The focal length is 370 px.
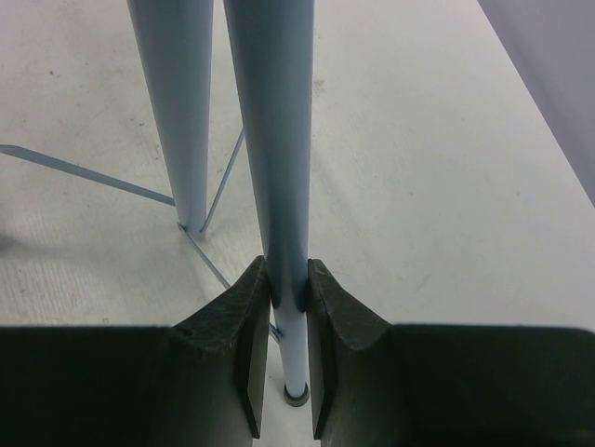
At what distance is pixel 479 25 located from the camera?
0.437m

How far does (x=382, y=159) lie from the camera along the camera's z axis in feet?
1.176

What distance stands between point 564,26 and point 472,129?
5.97 inches

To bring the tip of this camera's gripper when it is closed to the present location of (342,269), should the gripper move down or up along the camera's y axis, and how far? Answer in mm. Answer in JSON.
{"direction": "down", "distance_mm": 23}

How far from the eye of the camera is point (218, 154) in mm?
321

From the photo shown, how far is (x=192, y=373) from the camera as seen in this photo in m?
0.042

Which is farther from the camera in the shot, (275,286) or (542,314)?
(542,314)

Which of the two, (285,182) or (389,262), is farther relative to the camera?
(389,262)

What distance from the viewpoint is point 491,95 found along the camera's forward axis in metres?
0.413

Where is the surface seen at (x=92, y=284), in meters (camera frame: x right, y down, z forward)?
(-0.153, 0.047, 0.273)

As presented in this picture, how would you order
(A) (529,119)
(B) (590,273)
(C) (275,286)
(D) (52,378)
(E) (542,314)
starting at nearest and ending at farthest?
(D) (52,378) → (C) (275,286) → (E) (542,314) → (B) (590,273) → (A) (529,119)

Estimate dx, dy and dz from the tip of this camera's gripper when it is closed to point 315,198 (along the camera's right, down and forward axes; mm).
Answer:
(21, -40, 183)

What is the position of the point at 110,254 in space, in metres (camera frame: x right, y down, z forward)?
(-0.143, 0.025, 0.281)

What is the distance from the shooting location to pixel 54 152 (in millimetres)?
290

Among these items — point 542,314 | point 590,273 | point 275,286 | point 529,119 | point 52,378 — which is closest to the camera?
point 52,378

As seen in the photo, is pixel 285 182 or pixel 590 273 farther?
pixel 590 273

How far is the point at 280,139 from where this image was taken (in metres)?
0.075

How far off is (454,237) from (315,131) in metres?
0.169

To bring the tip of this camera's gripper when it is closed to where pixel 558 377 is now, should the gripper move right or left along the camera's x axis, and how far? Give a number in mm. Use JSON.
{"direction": "right", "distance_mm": 25}

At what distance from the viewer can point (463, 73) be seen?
0.412 metres

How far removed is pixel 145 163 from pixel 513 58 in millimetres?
444

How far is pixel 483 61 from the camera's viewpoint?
16.66 inches

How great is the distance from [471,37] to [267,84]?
46.2 centimetres

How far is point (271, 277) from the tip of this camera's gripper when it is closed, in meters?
0.029

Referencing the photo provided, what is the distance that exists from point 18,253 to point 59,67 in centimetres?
16.1

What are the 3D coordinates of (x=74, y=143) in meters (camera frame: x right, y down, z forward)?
(-0.180, -0.064, 0.296)

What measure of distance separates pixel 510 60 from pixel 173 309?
46.5 cm
